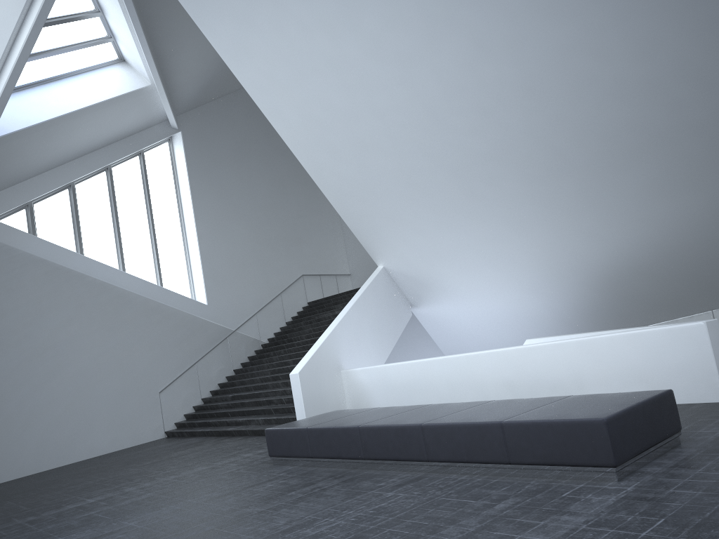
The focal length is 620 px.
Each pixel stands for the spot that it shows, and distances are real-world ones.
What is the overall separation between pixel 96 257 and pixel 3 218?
2.67m

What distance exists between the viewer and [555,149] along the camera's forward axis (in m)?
10.5

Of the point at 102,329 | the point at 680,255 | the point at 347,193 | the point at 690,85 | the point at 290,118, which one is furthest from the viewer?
the point at 102,329

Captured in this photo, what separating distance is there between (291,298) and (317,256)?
2.69m

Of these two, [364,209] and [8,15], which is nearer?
[8,15]

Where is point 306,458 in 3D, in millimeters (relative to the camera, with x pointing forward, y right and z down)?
(9022, -768, 2742)

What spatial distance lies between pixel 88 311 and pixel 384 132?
31.0 ft

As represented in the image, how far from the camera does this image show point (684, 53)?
7.93 meters

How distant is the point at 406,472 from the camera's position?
7.48 metres

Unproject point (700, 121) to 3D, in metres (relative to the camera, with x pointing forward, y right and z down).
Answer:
(8.68, 4.75, -2.06)

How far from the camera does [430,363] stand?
12243 mm

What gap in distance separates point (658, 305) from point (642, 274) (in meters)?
1.14

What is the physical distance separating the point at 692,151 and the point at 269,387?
1164 cm

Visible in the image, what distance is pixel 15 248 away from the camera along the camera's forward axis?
15.2 m

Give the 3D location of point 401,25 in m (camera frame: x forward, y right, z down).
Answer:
(9.83, 0.66, -3.85)

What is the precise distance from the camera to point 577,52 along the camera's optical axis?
28.5ft

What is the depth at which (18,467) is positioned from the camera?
14.2m

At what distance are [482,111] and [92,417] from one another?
12.2m

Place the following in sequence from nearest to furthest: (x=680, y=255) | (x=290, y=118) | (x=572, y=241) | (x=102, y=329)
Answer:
(x=680, y=255)
(x=572, y=241)
(x=290, y=118)
(x=102, y=329)

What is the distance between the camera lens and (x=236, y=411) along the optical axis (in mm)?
15959

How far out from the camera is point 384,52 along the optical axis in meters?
10.5

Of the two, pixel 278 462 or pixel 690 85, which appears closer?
pixel 690 85

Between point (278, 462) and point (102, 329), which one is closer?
point (278, 462)
